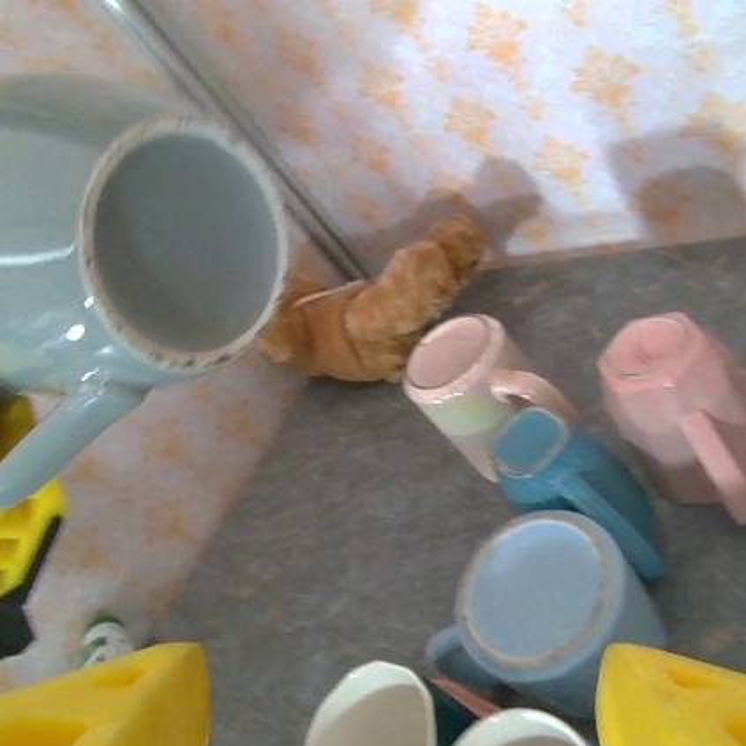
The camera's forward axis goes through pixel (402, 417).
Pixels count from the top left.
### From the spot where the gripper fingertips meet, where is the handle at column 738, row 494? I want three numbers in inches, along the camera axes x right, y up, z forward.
[7.4, -0.3, 11.4]

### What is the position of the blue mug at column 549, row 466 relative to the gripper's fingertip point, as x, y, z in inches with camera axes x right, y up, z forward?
[3.4, 0.2, 12.3]

